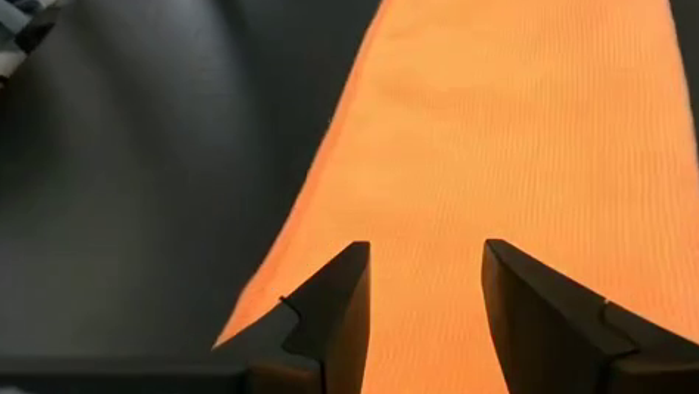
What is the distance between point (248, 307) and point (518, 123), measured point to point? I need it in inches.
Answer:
5.2
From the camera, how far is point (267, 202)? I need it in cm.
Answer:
20.8
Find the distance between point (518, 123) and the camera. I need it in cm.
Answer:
19.9
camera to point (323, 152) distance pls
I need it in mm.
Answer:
218
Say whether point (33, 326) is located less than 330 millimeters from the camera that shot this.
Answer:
yes
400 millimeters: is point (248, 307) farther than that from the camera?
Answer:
no
